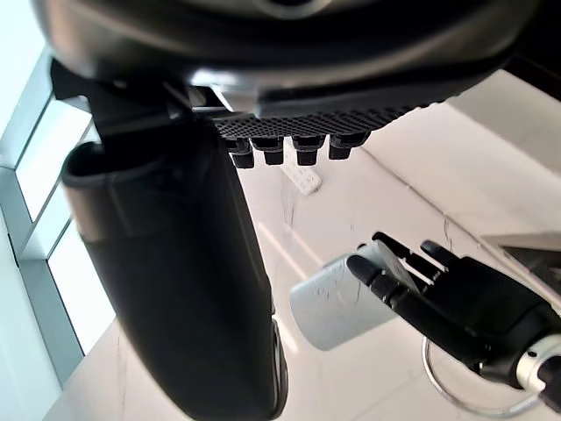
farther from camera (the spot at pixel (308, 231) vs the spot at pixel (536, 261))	the spot at pixel (308, 231)
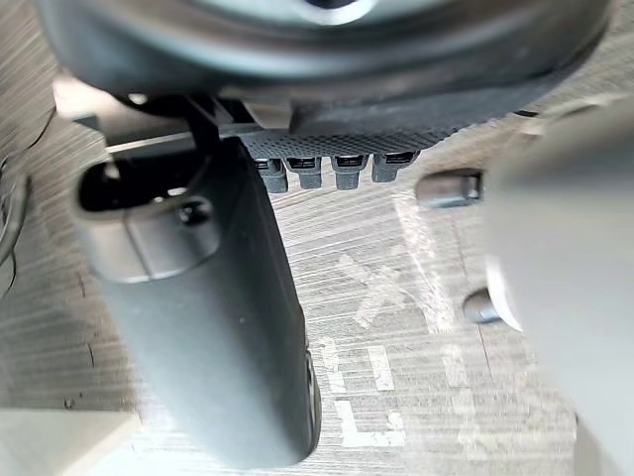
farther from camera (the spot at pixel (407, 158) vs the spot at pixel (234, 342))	the spot at pixel (407, 158)
